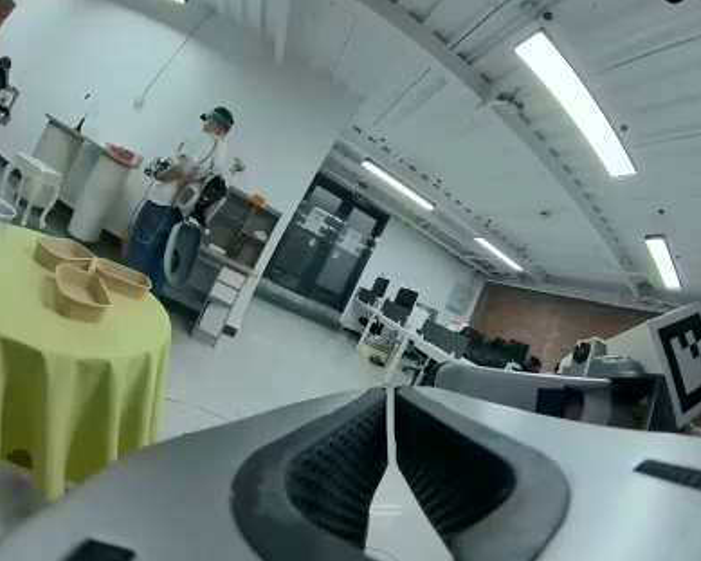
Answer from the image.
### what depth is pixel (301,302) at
491.3 centimetres.

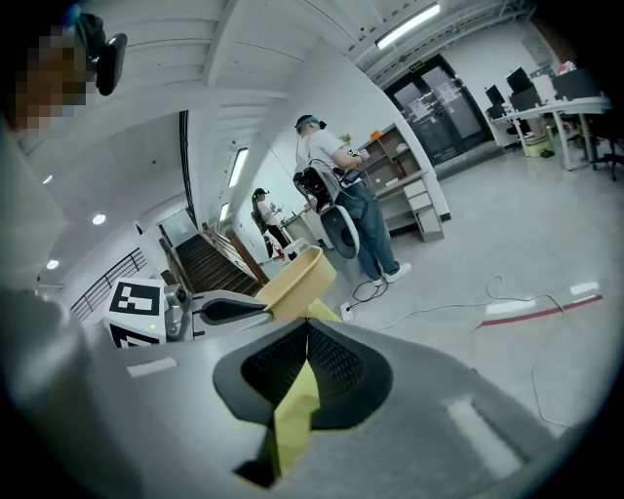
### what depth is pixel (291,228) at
271.0 centimetres.

